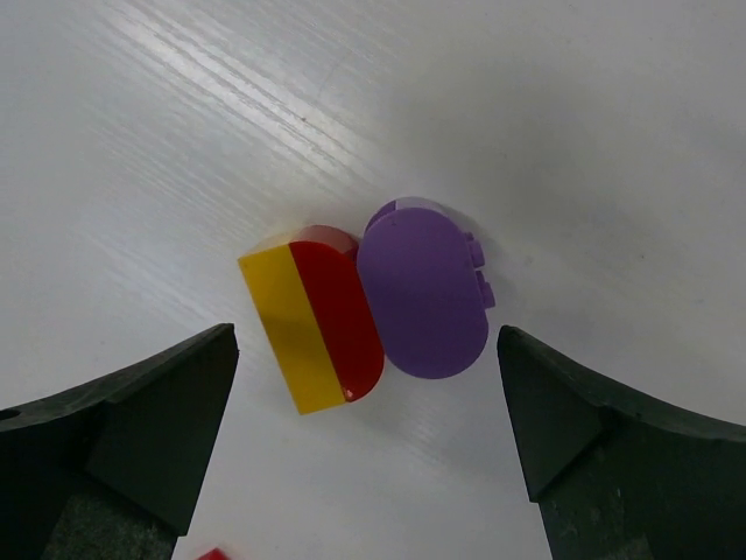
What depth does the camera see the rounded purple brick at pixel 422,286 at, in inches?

6.1 inches

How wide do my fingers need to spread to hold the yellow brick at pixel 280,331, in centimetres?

1.7 centimetres

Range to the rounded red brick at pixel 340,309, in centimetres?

15.8 centimetres

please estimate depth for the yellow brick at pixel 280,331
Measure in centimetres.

16.1 centimetres

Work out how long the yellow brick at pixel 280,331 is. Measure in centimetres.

6.2 centimetres

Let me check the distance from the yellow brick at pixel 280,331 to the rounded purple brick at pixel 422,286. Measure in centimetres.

5.3 centimetres

